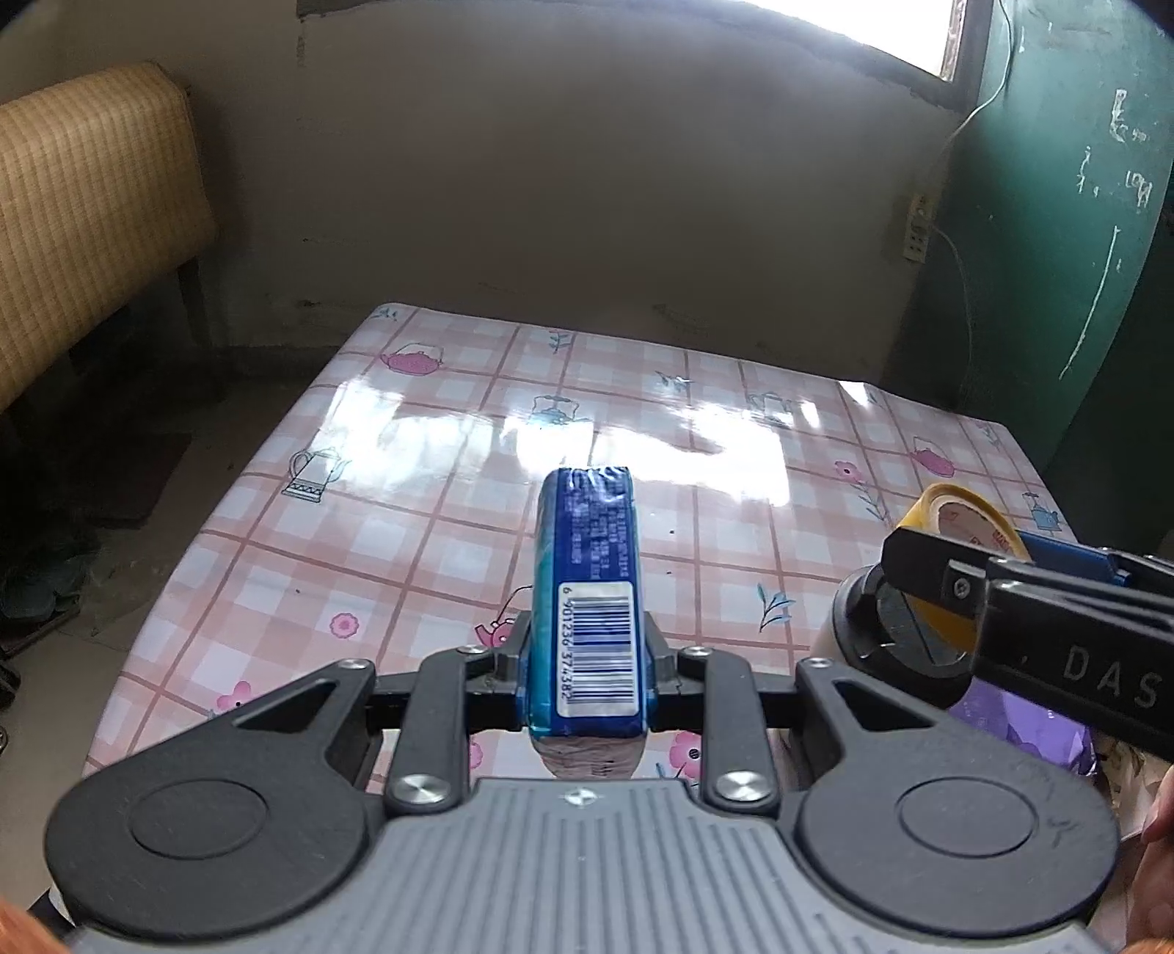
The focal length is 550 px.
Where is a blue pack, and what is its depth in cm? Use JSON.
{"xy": [585, 684], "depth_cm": 10.4}
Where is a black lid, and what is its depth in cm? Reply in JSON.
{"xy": [882, 637], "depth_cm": 22.2}
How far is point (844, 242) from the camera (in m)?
1.043
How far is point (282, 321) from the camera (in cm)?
114.7
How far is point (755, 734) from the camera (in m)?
0.073
